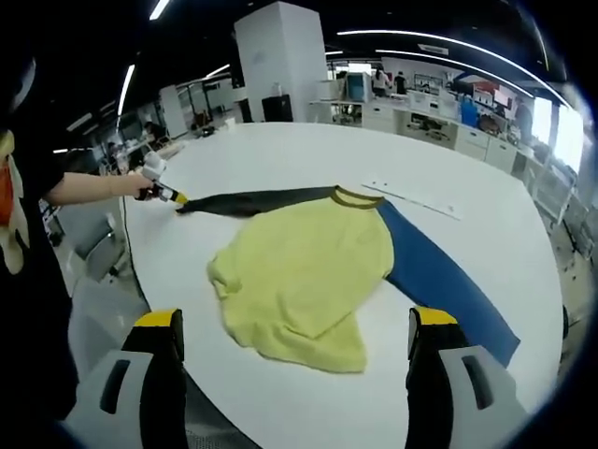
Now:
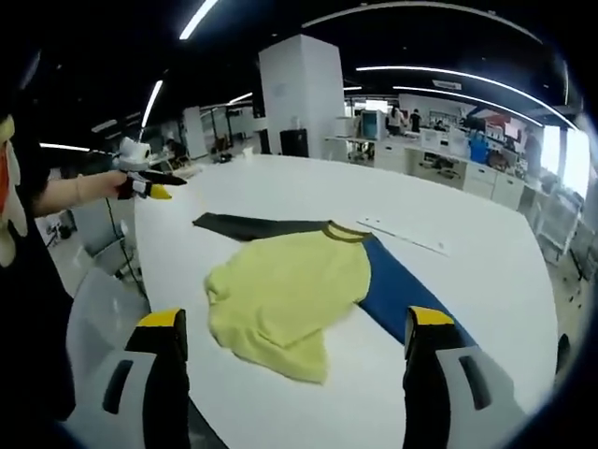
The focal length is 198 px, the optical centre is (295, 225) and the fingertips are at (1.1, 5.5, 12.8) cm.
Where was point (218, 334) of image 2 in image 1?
[235, 332]
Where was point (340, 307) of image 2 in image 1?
[368, 283]
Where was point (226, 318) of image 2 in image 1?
[243, 313]
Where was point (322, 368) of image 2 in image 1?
[360, 355]
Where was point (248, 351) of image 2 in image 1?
[275, 348]
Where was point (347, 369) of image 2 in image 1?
[387, 352]
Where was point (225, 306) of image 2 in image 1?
[238, 298]
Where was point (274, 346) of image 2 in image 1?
[303, 338]
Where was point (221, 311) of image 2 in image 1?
[235, 305]
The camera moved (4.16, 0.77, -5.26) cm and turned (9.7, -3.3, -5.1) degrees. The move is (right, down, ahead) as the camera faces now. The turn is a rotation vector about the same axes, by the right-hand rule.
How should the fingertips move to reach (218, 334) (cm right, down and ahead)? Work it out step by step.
Same point in image 1: (235, 332)
Lens distortion: too large to triangulate
Estimated depth ≈ 27.7 cm
Right of the camera ≈ -12.9 cm
Down from the camera ≈ 18.2 cm
From the fingertips = (right, down, depth) − fingertips = (-12.9, 18.2, 27.7) − (1.1, 5.5, 12.8) = (-14.0, 12.7, 14.9) cm
Between the fingers? no
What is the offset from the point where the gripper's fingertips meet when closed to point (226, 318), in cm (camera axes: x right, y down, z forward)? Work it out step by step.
Same point in image 1: (243, 313)
Lens distortion: too large to triangulate
Estimated depth ≈ 30.4 cm
Right of the camera ≈ -12.0 cm
Down from the camera ≈ 16.2 cm
From the fingertips = (right, down, depth) − fingertips = (-12.0, 16.2, 30.4) − (1.1, 5.5, 12.8) = (-13.1, 10.7, 17.6) cm
Between the fingers? no
